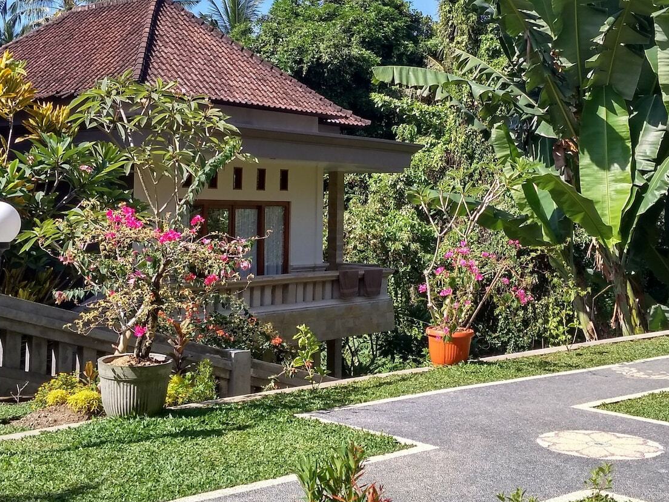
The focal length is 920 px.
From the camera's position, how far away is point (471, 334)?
12.2 m

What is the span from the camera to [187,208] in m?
10.8

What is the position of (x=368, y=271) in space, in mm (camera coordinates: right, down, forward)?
(700, 413, 18815)

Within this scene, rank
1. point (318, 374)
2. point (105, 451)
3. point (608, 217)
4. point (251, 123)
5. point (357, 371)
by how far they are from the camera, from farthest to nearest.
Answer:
1. point (357, 371)
2. point (251, 123)
3. point (608, 217)
4. point (318, 374)
5. point (105, 451)

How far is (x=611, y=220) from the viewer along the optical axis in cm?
1504

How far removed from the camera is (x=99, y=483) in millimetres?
6435

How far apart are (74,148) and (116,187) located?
94cm

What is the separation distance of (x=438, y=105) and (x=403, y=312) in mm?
6055

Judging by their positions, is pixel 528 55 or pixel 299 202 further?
pixel 299 202

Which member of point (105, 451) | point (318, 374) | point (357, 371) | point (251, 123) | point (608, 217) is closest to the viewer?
point (105, 451)

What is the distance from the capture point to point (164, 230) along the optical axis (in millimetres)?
9357

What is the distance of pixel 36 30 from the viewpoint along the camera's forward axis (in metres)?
22.2

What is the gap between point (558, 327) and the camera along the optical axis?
1850 centimetres

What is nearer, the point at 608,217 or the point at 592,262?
the point at 608,217

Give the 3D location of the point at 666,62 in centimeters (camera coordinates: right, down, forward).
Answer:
(523, -297, 1419)

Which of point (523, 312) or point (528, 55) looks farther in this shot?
point (523, 312)

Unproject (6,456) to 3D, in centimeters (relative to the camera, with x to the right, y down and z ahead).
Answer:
(-250, 156, 723)

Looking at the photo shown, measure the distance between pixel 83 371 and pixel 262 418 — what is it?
2.72 metres

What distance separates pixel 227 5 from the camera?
134 feet

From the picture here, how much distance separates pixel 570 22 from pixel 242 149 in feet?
18.8

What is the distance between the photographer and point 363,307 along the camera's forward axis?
1866 cm

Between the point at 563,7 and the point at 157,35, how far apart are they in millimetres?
8380

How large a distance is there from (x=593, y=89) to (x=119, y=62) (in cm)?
873
